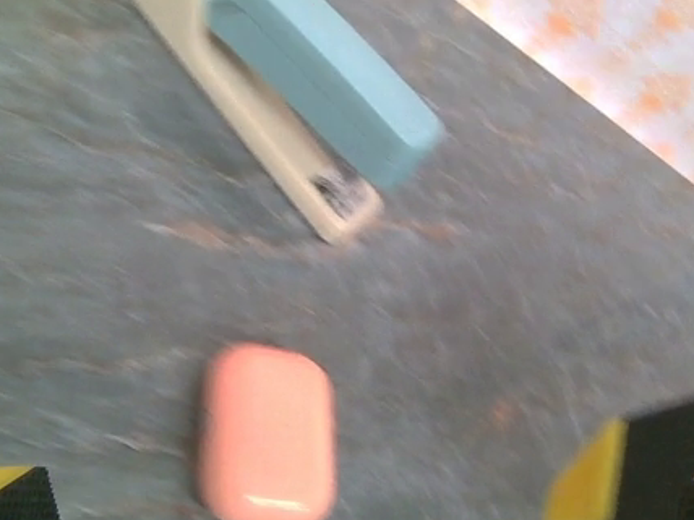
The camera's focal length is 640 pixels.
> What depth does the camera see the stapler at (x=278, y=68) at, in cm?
Approximately 25.8cm
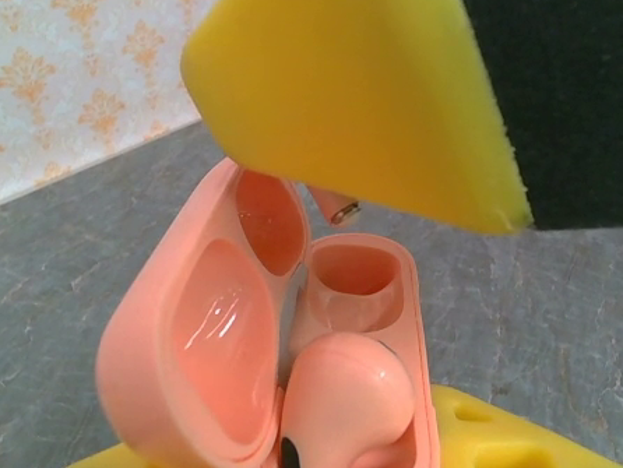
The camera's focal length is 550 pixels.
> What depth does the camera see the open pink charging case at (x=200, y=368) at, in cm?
Approximately 6.0cm
